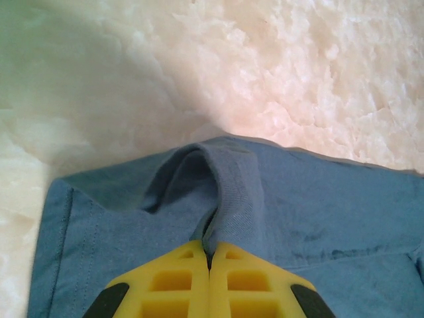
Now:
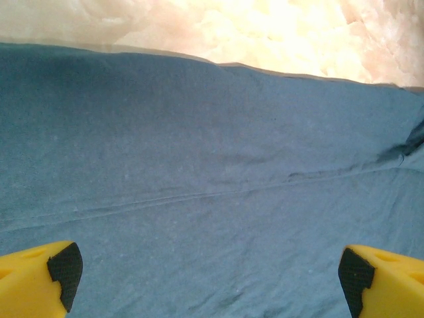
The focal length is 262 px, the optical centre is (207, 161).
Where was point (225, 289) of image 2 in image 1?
out of view
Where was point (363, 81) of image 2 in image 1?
[388, 162]
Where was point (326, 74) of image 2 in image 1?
[358, 156]
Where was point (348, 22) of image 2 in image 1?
[377, 109]
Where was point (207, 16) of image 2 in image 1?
[268, 107]
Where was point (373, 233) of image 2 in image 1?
[397, 308]
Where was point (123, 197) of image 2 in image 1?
hidden
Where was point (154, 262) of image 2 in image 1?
out of view
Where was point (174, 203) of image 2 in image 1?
hidden
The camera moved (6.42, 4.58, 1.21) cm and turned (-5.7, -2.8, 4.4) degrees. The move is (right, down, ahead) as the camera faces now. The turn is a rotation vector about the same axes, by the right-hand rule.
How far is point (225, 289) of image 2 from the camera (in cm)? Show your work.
In image 1: out of view, so can't triangulate
Depth by eye ≈ 22.9 cm
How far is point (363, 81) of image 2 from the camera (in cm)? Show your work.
In image 1: (388, 162)
Lens distortion: small
Without the rotation = (388, 162) rotated by (5.7, 2.8, -4.4) degrees = (408, 120)
Parallax in x = 408 - 363 = 45 px
Pixels from centre = 408 - 207 = 201 px
Depth = (focal length · move right - pixels from centre · move ahead) / parallax = (262 · 6.42 - 201 · 1.21) / 45 = (1682.04 - 243.21) / 45 = 1438.83 / 45 = 32.0 cm
